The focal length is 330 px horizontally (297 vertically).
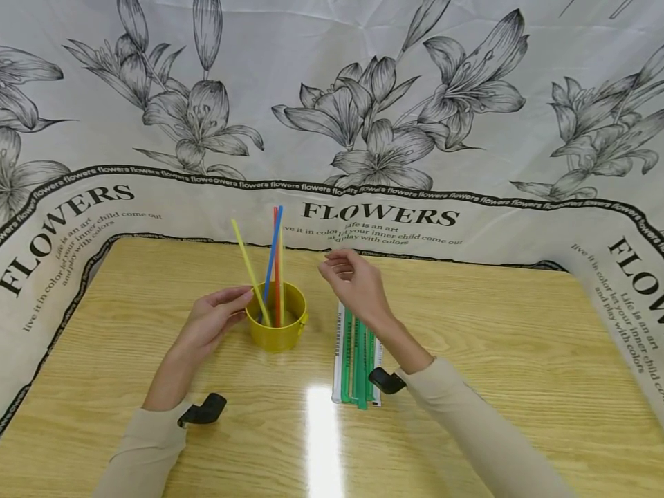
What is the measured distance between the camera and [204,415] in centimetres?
40.5

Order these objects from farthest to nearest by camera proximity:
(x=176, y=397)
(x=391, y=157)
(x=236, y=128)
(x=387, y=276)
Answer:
(x=387, y=276) → (x=391, y=157) → (x=236, y=128) → (x=176, y=397)

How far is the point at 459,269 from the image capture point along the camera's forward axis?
75.3cm

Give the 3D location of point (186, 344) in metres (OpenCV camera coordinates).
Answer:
(-0.188, 0.138, 0.415)

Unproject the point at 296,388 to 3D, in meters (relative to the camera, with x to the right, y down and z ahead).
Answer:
(-0.058, 0.251, 0.537)

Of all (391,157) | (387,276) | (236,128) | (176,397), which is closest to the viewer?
(176,397)

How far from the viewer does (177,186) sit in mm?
575

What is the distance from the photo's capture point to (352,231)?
2.253 feet

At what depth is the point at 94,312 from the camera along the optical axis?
56.8cm

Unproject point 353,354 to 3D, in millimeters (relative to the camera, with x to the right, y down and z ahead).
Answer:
(36, 202, 586)

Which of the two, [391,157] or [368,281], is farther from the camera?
[391,157]

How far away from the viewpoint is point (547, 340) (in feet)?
2.174

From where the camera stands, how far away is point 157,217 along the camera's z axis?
0.641 m

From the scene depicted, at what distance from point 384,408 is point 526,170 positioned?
0.466 meters

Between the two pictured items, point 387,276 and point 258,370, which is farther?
point 387,276

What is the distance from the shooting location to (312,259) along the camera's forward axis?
71.4cm

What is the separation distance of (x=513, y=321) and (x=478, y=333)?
0.285 feet

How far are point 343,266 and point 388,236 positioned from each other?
194 mm

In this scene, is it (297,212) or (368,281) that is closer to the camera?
(368,281)

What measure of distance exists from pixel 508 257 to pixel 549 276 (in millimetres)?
100

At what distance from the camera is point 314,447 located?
1.587 feet

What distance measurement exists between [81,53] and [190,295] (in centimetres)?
44.5

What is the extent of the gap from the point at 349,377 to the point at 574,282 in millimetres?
548
